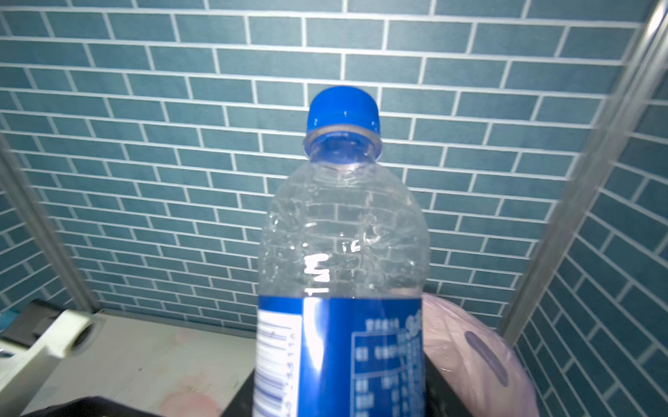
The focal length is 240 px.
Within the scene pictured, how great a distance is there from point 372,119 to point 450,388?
3.18 inches

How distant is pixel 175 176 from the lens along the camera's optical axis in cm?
54.3

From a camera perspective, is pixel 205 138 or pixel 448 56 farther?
pixel 205 138

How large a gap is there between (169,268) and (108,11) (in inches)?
20.84

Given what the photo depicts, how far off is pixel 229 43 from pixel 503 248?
628mm

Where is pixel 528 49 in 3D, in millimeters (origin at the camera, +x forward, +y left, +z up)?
(360, -288, 219)

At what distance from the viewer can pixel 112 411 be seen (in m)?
0.237

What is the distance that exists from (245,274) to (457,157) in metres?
0.560

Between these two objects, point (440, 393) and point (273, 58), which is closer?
point (440, 393)

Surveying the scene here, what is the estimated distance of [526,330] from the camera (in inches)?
20.56

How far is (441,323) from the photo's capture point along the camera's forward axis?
0.445m

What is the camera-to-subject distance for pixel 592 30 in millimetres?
341

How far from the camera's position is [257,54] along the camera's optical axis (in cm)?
41.4

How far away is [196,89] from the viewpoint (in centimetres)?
45.6

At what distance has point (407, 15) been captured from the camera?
0.362m

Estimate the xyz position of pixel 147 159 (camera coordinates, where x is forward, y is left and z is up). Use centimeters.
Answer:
(53.7, 40.1, 9.6)

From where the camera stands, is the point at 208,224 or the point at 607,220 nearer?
the point at 607,220

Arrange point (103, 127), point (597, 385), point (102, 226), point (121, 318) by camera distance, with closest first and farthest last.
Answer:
point (597, 385), point (103, 127), point (102, 226), point (121, 318)

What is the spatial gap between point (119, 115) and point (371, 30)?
507 millimetres

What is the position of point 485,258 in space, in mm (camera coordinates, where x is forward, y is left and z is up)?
(509, -329, -102)

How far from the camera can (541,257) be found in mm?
466

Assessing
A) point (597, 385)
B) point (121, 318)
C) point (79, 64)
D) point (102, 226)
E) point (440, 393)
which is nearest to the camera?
point (440, 393)

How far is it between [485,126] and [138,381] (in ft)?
3.033
